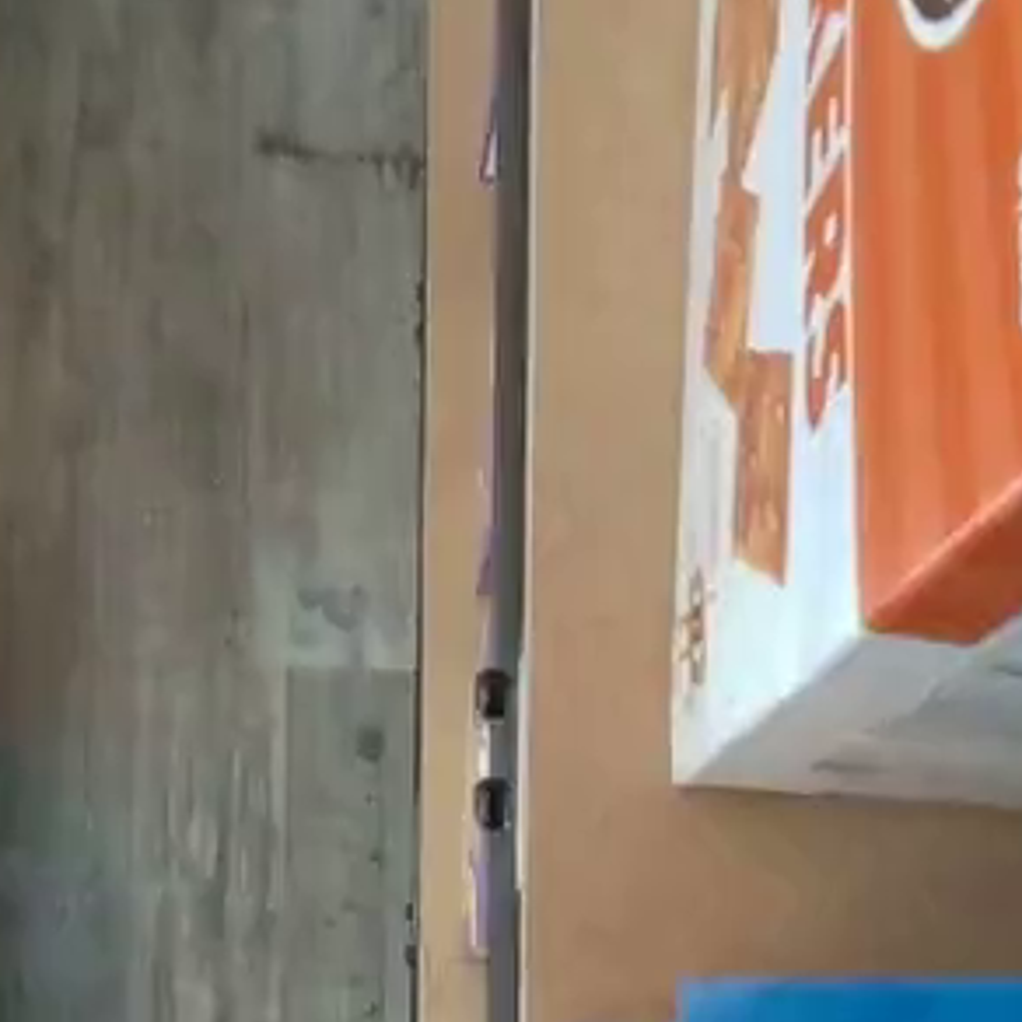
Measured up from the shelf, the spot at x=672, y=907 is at zero millimetres.
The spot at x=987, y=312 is one hundred seventy-five millimetres above the shelf.
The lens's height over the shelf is three hundred twenty-nine millimetres.
